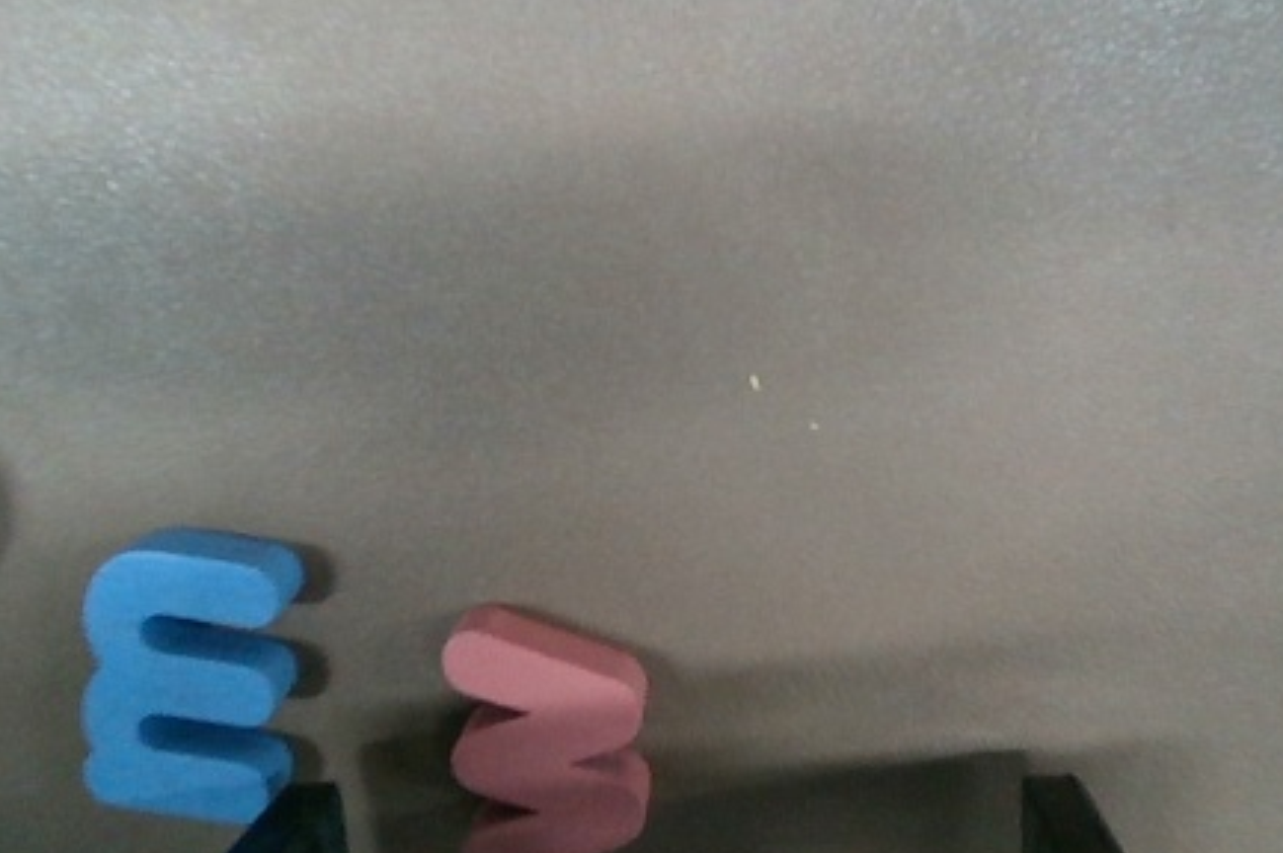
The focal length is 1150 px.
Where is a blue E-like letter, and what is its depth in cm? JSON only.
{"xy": [188, 670], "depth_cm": 14.2}
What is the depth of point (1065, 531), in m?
0.143
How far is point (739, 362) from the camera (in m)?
0.139
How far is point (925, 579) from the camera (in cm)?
14.5
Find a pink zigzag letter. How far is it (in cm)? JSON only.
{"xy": [546, 736], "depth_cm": 14.4}
